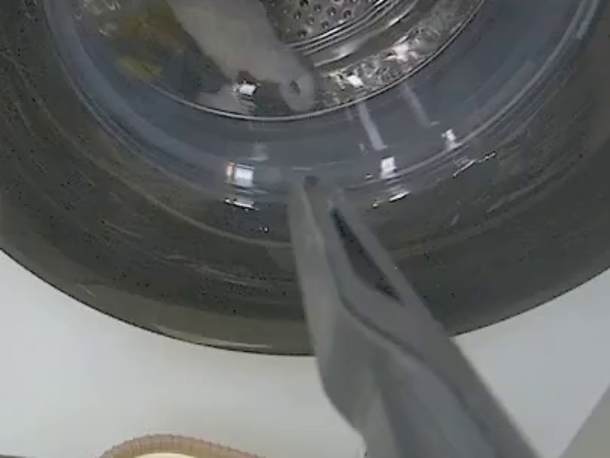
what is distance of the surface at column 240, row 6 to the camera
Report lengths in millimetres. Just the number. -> 439
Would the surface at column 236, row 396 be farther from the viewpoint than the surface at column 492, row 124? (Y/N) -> Y
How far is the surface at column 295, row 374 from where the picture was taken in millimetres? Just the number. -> 582
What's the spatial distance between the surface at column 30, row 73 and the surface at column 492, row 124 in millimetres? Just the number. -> 273
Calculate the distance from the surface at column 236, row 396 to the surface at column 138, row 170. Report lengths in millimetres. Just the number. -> 227
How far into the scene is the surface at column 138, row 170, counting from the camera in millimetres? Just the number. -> 445
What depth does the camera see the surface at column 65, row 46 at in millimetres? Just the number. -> 414
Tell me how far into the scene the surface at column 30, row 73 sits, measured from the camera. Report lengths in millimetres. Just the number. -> 395
